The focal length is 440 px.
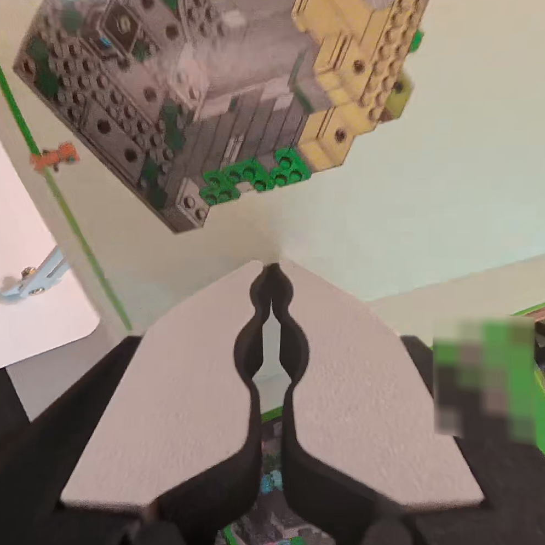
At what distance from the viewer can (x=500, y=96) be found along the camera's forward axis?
0.133 meters

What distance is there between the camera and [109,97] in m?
0.136

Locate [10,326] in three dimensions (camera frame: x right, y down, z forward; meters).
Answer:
(-0.172, 0.037, 0.290)

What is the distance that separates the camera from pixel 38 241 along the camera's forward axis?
33.4 centimetres

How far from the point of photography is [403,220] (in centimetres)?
14.2

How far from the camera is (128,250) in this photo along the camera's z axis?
0.145 meters

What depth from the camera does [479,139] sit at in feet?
0.446

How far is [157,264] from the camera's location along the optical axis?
0.481 ft

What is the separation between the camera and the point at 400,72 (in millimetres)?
131

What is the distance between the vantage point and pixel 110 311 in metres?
0.152

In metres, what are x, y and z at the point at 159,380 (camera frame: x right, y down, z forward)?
(-0.022, 0.021, 0.084)
